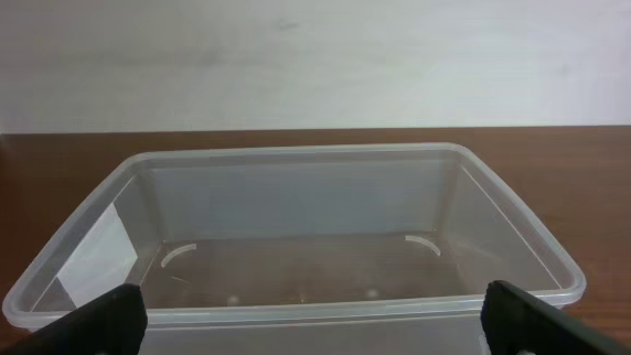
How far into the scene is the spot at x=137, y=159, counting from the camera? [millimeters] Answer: 322 millimetres
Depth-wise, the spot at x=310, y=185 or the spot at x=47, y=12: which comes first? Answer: The spot at x=310, y=185
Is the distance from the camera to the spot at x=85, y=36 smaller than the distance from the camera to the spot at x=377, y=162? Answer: No
